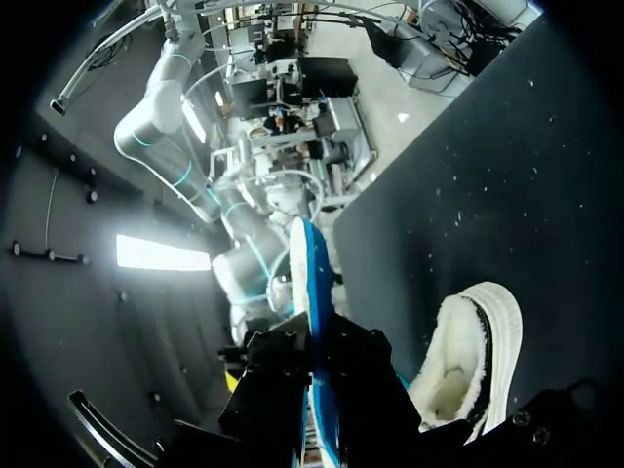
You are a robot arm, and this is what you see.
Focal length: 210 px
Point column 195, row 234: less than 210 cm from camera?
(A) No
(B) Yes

(A)

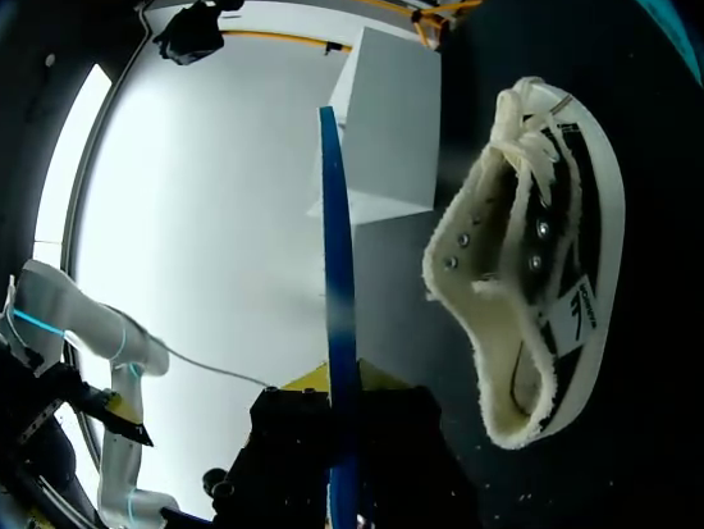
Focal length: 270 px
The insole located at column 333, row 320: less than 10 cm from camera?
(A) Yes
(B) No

(A)

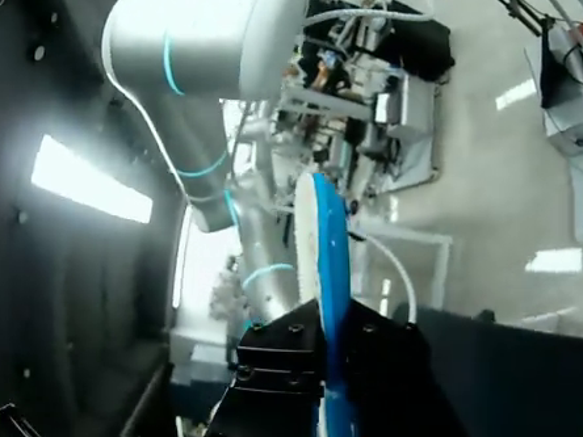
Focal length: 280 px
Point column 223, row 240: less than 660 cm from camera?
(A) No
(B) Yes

(B)

